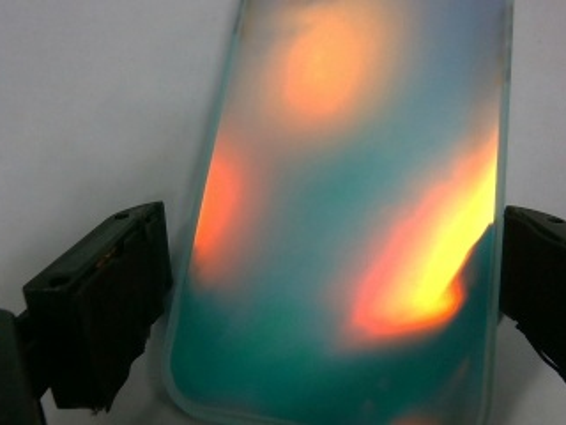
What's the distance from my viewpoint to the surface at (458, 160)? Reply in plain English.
In this image, the depth of the surface at (458, 160) is roughly 104 millimetres.
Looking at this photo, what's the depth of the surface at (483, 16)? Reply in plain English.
The z-distance from the camera to the surface at (483, 16) is 113 millimetres.
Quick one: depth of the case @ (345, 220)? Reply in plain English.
The case @ (345, 220) sits 93 millimetres from the camera.
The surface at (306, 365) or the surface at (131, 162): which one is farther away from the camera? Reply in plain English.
When the surface at (306, 365) and the surface at (131, 162) are compared by camera distance, the farther is the surface at (131, 162).
